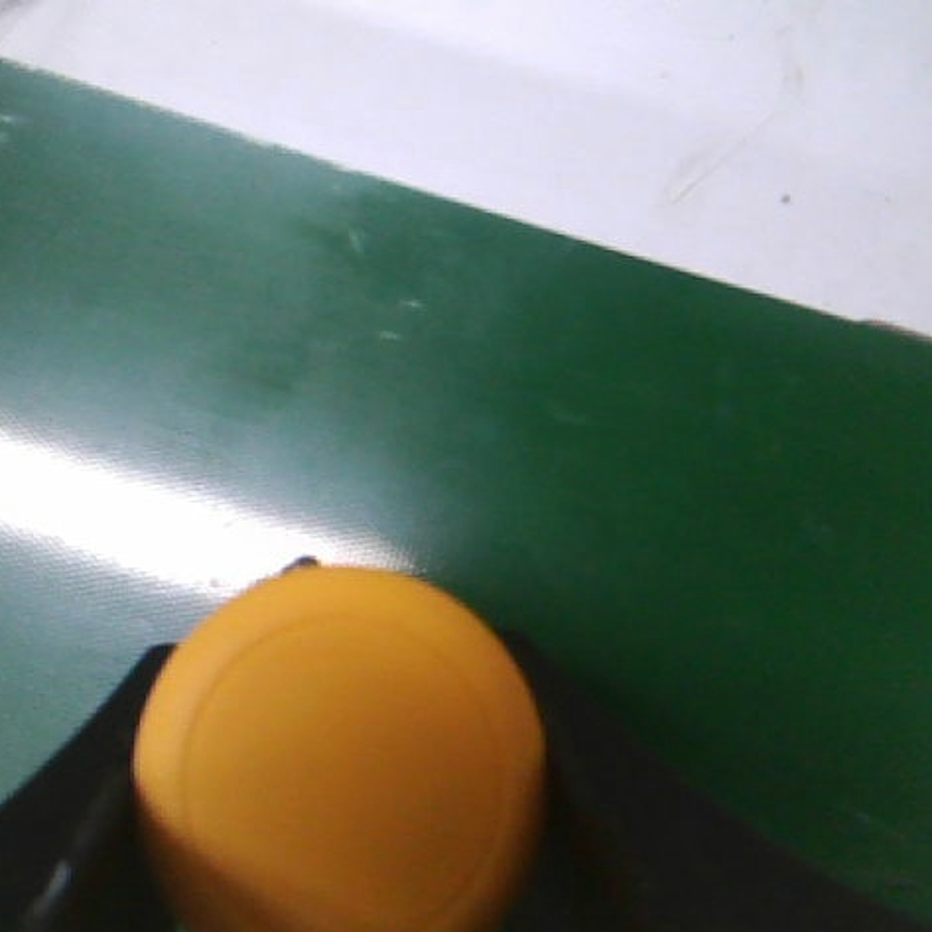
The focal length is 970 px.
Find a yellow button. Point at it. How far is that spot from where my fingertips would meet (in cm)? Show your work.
Where the fingertips would meet: at (351, 716), depth ~ 11.7 cm
Yellow button: at (339, 763), depth ~ 8.4 cm
Ahead = object depth - fingertip depth = 8.4 - 11.7 = -3.3 cm
Right of the fingertips ~ -0.2 cm
Down from the fingertips ~ -0.5 cm
Straight-line distance = sqrt(ahead**2 + right**2 + down**2) = sqrt((-3.3)**2 + (-0.2)**2 + (-0.5)**2) = 3.3 cm
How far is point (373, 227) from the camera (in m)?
0.175
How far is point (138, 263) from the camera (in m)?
0.175
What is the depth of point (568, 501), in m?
0.165
